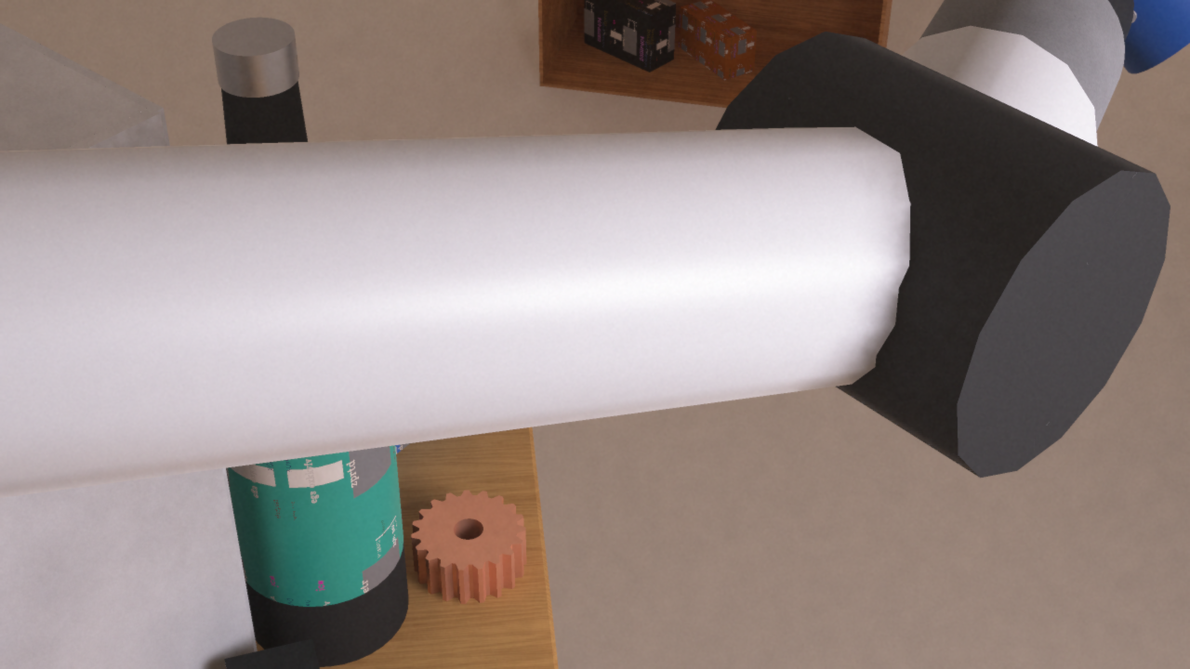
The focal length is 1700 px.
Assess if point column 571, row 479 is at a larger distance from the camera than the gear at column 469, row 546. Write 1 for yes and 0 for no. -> 1
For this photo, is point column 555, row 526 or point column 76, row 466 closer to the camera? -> Point column 76, row 466 sits closer.
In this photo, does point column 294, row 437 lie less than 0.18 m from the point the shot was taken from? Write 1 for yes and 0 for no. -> 0
